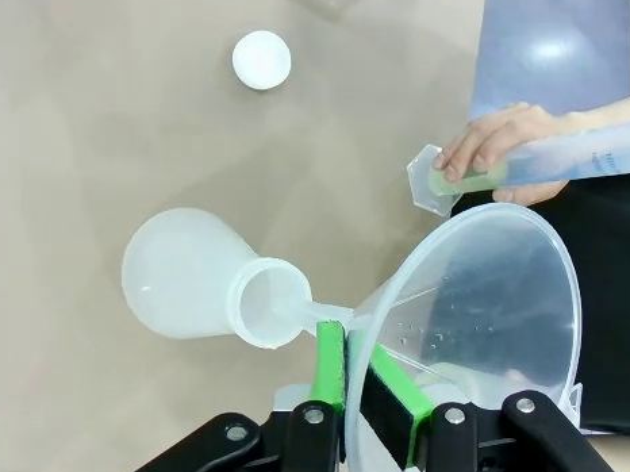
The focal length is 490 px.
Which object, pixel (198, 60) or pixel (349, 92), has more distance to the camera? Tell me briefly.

Of pixel (198, 60) and pixel (349, 92), the one sitting further away is pixel (349, 92).

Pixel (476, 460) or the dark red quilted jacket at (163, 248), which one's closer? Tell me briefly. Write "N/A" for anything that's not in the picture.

N/A

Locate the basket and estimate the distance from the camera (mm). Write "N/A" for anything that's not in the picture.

N/A

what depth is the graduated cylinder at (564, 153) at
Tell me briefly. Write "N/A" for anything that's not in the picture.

Relative to the camera, the graduated cylinder at (564, 153) sits at a depth of 318mm.

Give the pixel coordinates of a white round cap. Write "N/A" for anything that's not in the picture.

(261, 60)

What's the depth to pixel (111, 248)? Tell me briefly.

Seen from the camera, pixel (111, 248) lies at a depth of 363mm.

